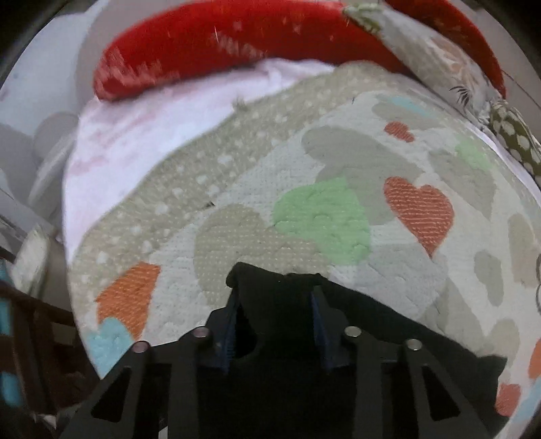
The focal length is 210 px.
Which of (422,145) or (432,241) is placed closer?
(432,241)

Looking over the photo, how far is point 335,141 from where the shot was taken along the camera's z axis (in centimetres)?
22.6

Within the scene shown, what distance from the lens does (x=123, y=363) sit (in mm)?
54

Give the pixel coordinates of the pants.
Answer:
(388, 337)

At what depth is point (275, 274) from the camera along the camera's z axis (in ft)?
0.520

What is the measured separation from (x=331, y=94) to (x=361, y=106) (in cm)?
5.3

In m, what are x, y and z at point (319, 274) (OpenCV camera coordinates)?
(0.038, 0.028, 0.165)

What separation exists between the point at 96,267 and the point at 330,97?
0.402 meters

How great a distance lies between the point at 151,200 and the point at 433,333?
314 mm

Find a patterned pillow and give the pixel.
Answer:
(439, 60)

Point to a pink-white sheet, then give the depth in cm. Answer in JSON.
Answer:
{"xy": [152, 128], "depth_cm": 31.9}

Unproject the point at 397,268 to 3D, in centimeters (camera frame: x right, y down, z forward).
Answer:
(10.9, 2.5, 15.7)

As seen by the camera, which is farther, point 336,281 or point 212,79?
point 212,79

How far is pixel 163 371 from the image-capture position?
62 millimetres

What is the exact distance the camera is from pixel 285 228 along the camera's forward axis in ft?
0.612

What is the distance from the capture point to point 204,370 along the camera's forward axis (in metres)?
0.062

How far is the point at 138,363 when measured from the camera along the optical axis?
56 mm

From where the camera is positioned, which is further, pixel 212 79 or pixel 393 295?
pixel 212 79

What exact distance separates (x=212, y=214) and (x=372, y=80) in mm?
402

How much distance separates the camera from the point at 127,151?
0.982ft
